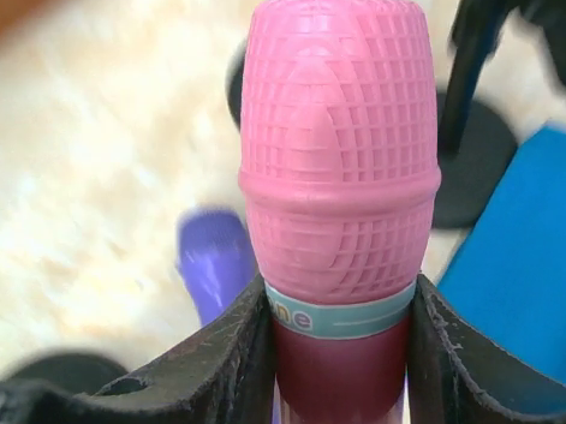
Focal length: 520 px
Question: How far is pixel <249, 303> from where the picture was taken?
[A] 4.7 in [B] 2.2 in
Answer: A

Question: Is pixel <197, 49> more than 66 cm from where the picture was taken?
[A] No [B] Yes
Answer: A

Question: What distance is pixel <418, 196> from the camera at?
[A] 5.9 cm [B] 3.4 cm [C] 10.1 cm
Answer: C

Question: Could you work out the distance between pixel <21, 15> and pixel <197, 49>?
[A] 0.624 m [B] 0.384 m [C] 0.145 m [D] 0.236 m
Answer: C

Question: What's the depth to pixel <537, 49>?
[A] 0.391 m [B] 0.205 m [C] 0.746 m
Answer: A

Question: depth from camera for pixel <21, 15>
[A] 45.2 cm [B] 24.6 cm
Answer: A

